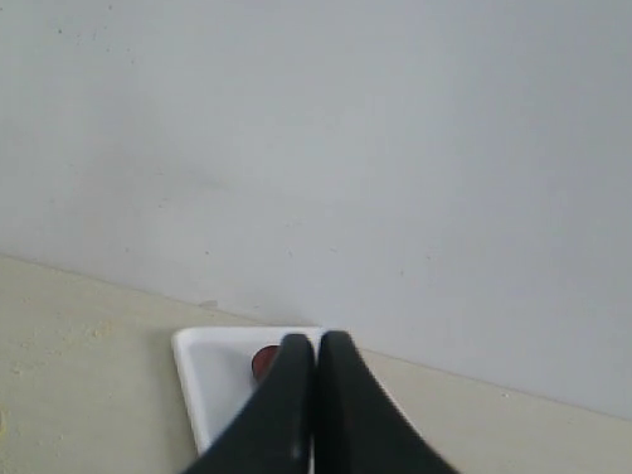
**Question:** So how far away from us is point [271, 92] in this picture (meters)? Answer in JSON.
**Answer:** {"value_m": 0.646}

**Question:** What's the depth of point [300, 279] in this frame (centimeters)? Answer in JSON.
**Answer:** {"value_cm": 70.7}

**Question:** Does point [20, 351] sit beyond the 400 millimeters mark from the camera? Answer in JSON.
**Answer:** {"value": true}

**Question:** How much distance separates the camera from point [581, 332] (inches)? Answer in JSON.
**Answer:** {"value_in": 25.9}

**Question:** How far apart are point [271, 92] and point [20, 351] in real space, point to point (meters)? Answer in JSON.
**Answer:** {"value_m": 0.346}

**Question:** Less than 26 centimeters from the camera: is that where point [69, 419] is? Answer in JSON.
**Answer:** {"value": false}

